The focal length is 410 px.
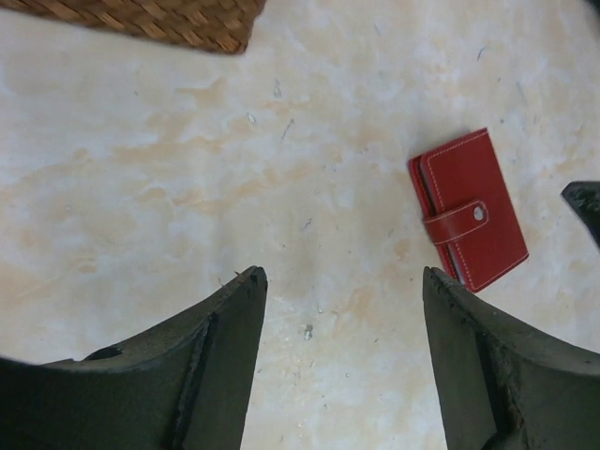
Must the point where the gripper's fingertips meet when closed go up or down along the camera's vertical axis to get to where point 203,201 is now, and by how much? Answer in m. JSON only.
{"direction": "up", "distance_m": 0.032}

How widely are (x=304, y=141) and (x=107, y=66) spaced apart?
10.8 cm

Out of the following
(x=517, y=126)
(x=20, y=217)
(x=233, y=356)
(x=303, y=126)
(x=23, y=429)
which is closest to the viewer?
(x=23, y=429)

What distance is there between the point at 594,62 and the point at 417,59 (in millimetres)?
240

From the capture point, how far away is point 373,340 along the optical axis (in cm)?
25.9

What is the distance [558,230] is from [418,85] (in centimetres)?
19.0

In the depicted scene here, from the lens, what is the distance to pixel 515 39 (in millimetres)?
334

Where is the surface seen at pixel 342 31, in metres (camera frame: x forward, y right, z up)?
(0.264, 0.028, 0.127)

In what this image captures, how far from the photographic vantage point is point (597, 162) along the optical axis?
37.4 cm

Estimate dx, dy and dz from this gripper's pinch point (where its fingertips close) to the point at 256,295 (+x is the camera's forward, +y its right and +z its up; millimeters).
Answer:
(-12, -30, -4)

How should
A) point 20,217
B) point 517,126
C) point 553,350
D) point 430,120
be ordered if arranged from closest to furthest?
point 553,350
point 20,217
point 430,120
point 517,126

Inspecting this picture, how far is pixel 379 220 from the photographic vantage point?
0.873 ft

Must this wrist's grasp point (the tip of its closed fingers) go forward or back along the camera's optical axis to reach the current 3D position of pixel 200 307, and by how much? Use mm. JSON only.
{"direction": "back", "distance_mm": 42}

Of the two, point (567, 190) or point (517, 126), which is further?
point (517, 126)

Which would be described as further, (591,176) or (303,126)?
(591,176)

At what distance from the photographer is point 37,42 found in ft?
0.65

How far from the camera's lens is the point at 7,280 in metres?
0.19

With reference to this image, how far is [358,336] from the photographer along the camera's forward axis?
25.5 cm

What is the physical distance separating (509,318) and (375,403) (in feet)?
0.62

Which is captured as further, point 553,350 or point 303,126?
point 303,126

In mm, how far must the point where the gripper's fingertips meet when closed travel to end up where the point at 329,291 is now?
103

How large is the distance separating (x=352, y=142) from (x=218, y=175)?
90mm

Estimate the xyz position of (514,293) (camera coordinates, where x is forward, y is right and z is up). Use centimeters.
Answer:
(31.4, 17.5, -5.7)

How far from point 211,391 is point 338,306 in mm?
165

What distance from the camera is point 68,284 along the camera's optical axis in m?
0.20

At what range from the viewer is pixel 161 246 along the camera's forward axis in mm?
213

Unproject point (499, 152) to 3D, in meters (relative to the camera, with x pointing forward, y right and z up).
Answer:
(0.317, 0.164, 0.060)
